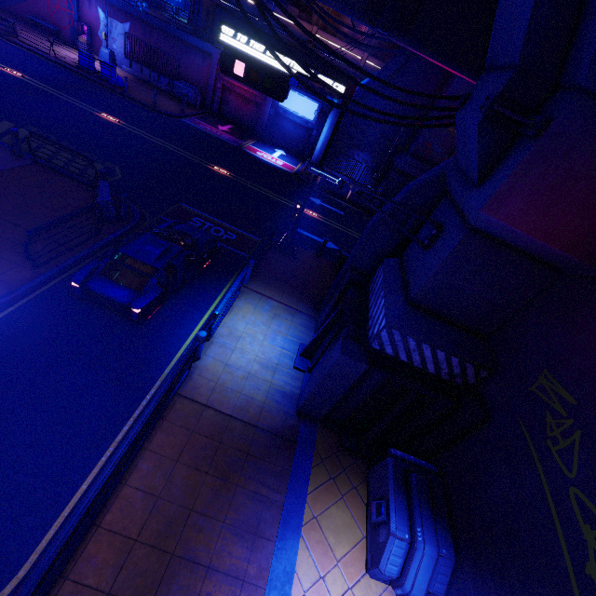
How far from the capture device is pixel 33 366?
6.94m

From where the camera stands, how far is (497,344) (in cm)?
768

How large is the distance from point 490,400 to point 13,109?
23.8 meters

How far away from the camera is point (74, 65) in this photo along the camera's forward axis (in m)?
22.7

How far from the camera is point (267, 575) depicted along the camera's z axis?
5.66m

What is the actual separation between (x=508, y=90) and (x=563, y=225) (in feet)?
7.40

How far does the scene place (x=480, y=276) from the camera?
5.95 m

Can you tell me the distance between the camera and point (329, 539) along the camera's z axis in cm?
645

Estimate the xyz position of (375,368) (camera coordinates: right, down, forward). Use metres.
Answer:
(1.83, 1.66, 7.02)

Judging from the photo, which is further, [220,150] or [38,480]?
[220,150]

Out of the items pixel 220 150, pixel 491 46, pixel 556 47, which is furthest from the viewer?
pixel 220 150

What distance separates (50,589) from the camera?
458 cm

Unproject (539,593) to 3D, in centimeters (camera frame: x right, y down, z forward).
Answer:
(380, 465, 469)

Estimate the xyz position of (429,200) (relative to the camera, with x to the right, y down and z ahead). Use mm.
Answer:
(3558, -2628, 8047)

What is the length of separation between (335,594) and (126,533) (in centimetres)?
416

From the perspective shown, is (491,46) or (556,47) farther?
(491,46)

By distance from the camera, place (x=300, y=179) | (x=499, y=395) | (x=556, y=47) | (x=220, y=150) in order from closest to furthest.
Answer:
(x=556, y=47) < (x=499, y=395) < (x=220, y=150) < (x=300, y=179)

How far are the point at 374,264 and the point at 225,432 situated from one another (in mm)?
6431

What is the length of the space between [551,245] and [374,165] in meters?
23.5

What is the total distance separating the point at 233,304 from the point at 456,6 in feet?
32.5

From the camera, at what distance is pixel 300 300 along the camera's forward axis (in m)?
12.1

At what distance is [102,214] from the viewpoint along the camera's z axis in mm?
10297

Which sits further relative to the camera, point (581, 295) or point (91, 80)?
point (91, 80)
